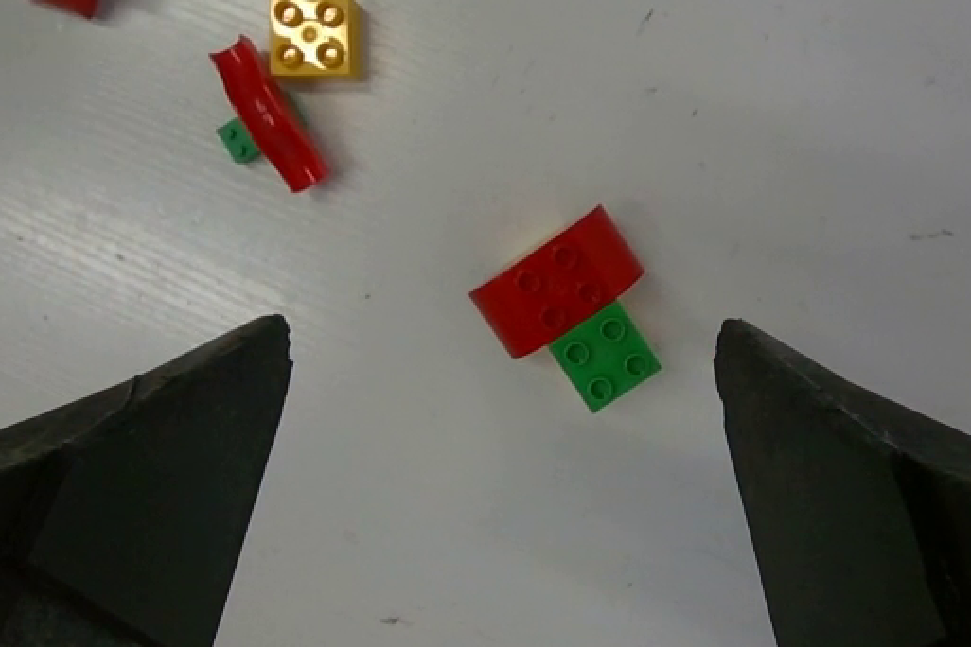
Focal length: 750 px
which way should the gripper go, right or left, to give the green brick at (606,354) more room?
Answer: Left
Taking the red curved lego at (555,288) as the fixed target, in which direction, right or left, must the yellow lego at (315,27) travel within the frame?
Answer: Right
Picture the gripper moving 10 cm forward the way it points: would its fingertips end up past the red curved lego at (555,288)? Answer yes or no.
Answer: Yes
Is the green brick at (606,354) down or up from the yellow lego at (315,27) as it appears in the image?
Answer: Down
